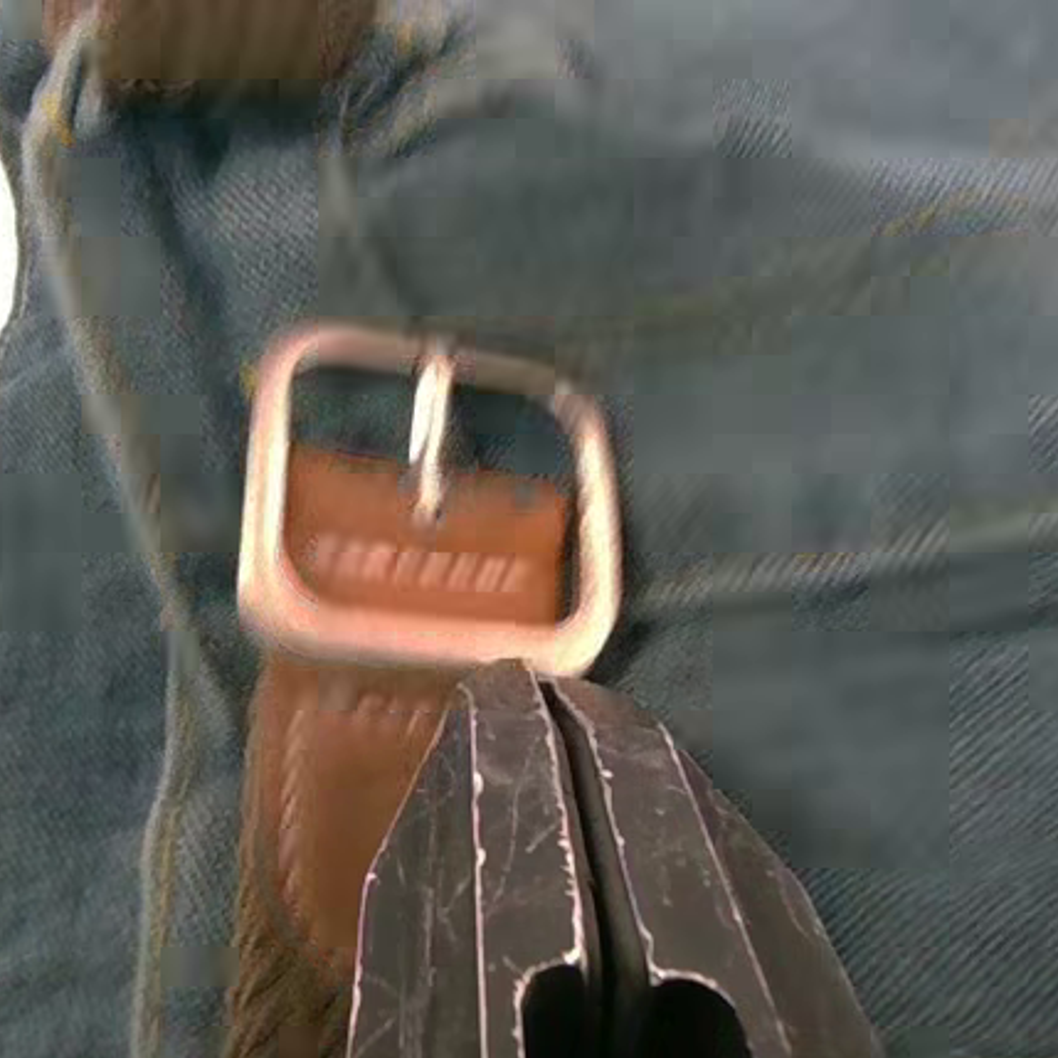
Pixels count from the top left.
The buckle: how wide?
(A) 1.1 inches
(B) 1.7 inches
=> B
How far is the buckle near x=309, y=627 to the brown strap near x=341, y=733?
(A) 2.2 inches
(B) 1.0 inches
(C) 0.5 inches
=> C
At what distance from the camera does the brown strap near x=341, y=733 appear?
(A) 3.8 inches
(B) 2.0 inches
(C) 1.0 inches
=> A
